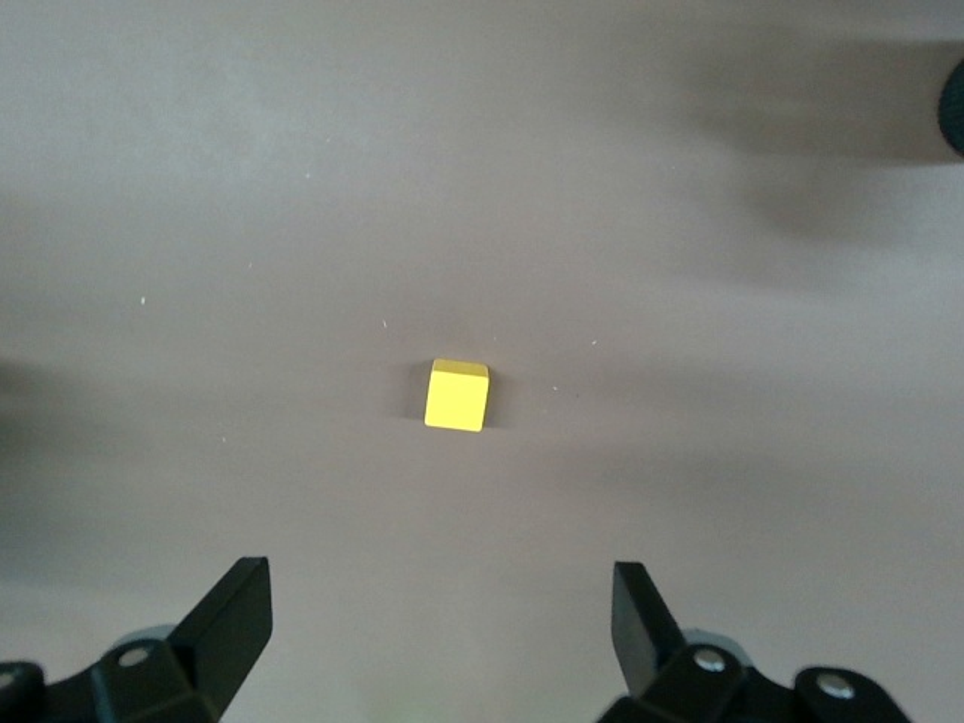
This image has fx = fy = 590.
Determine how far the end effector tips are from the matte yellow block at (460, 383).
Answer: 13.3 inches.
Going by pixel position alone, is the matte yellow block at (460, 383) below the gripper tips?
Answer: No.
